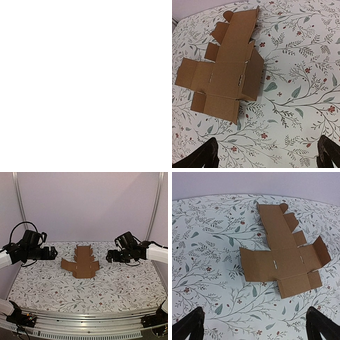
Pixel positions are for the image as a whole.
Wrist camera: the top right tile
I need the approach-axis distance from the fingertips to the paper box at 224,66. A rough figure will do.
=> 26 centimeters
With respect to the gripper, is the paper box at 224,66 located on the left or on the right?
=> left
